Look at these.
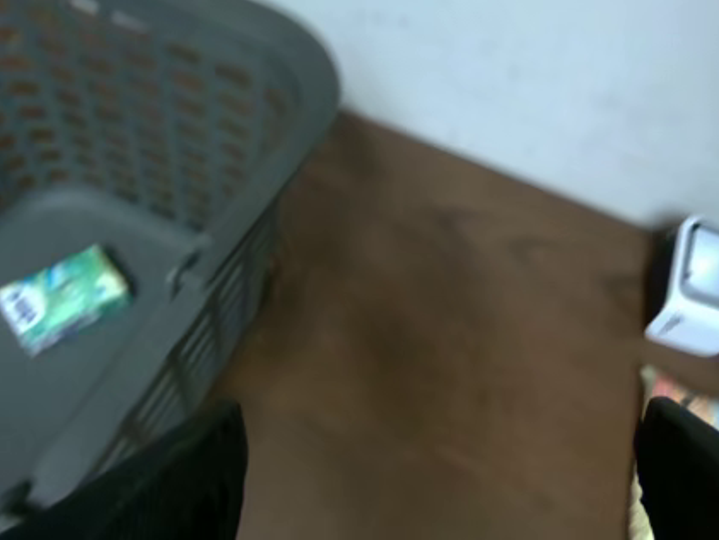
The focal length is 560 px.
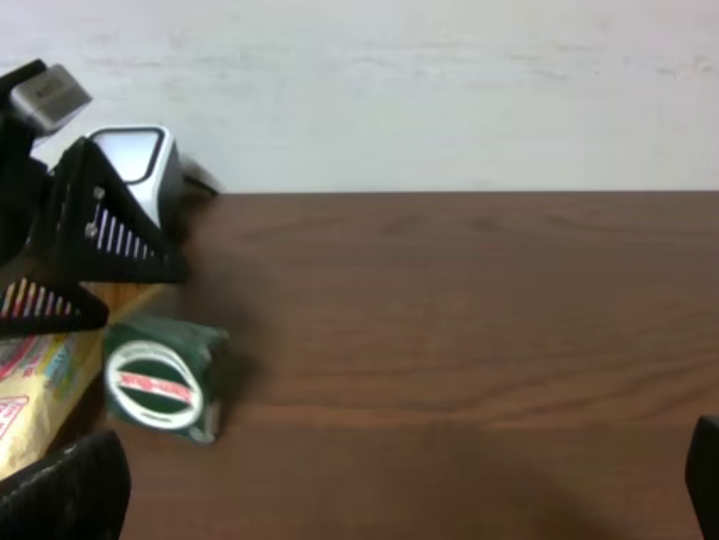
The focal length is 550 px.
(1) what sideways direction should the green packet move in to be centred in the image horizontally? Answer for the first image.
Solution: right
